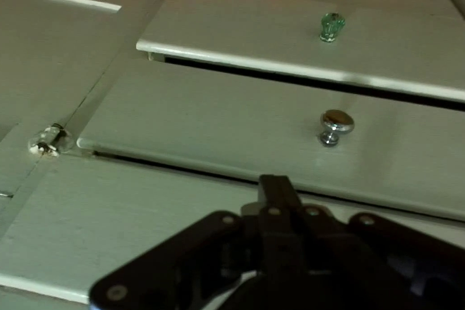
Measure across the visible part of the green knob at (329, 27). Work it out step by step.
Real span ≈ 2.7 cm
Edges: (320, 21), (339, 33)
Span in pixels = sqrt((339 - 320)^2 + (33 - 21)^2) = 22 px
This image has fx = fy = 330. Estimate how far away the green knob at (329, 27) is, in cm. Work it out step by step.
Depth = focal length * real span / span in pixels = 330 * 2.7 / 22 = 40.5 cm
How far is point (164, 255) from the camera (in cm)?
10.0
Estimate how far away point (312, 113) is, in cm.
33.7
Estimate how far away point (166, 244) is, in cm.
10.5
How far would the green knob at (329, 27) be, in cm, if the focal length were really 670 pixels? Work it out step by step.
Depth = focal length * real span / span in pixels = 670 * 2.7 / 22 = 82.2 cm
